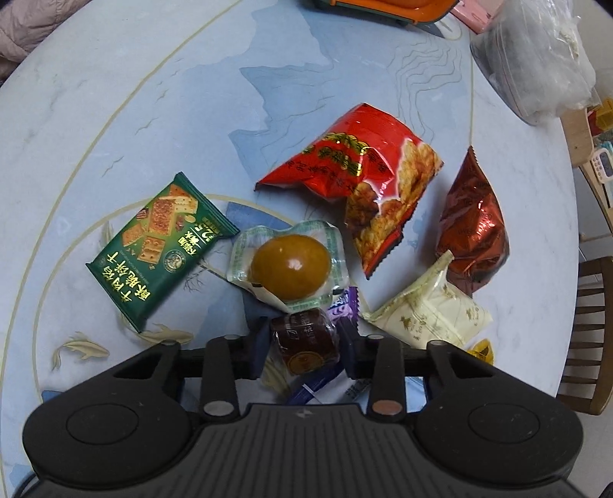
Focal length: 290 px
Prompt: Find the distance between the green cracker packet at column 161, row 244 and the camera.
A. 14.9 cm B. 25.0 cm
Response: A. 14.9 cm

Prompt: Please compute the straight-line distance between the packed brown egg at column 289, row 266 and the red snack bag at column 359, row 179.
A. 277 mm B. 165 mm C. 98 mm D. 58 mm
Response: D. 58 mm

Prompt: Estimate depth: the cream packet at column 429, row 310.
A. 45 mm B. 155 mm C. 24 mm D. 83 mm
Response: B. 155 mm

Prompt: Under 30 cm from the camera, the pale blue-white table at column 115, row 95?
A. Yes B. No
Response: A. Yes

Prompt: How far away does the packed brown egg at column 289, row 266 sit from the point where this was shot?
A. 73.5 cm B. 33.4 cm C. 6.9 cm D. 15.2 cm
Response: D. 15.2 cm

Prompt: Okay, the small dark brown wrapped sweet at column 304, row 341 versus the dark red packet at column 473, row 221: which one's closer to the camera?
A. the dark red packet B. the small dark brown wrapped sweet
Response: B. the small dark brown wrapped sweet

